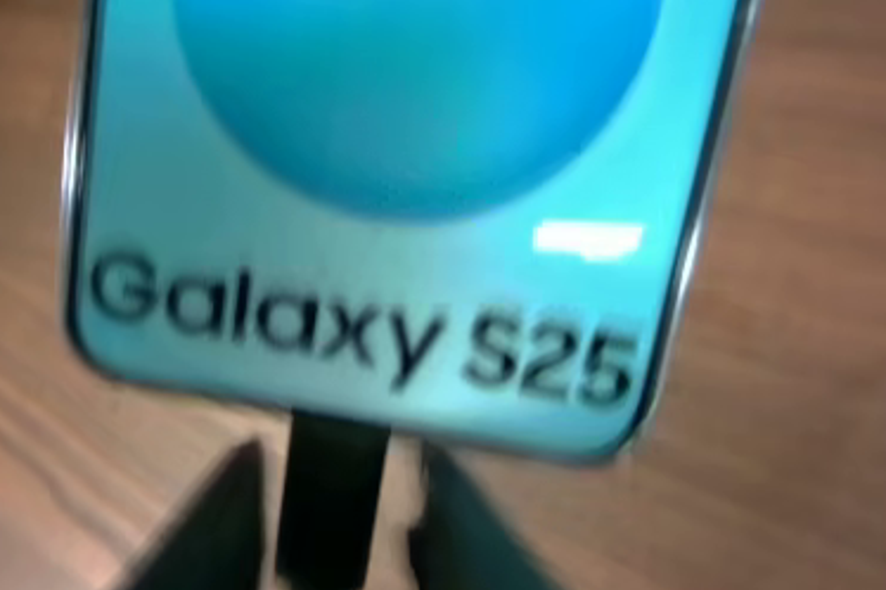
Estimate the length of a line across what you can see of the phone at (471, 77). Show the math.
Real span ≈ 6.9 cm
Endpoints: (93, 9), (720, 122)
Span in pixels = √((720 - 93)² + (122 - 9)²) = 637 px
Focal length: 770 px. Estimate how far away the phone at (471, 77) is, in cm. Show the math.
Distance from the camera = focal length · real span / span in pixels = 770 · 6.9 / 637 = 8.3 cm
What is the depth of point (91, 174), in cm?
8.8
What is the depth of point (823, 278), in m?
0.36
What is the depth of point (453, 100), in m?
0.08
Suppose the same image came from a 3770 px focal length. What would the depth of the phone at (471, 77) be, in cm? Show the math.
Distance from the camera = focal length · real span / span in pixels = 3770 · 6.9 / 637 = 40.8 cm
